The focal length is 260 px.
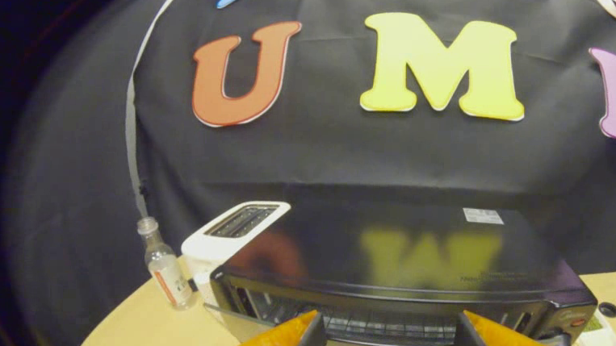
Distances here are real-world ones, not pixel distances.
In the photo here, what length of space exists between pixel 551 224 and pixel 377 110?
0.500m

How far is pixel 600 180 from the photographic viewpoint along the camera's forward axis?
315 mm

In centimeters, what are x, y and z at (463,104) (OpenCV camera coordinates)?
(29.8, -17.7, 44.7)

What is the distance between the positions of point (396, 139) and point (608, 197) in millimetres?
579

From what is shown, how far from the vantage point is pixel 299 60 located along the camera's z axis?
21.62 inches

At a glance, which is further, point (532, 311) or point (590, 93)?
point (590, 93)

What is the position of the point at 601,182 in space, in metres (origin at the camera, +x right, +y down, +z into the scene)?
(0.667, -0.023, 0.314)

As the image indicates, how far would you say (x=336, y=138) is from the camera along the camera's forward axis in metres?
0.547

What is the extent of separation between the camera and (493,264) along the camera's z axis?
0.162 metres

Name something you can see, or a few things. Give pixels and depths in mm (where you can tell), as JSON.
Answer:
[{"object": "desk", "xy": [135, 335]}, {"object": "toaster oven", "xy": [402, 280], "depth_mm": 166}]

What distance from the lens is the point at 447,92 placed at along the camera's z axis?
0.457 m

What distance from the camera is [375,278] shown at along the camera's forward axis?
174 millimetres

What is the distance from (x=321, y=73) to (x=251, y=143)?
23.8 cm

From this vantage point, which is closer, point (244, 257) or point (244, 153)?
point (244, 257)

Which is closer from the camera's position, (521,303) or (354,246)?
(521,303)

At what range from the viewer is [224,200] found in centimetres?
65.9

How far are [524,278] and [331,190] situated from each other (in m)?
0.446

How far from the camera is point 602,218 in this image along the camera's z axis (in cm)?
31.5
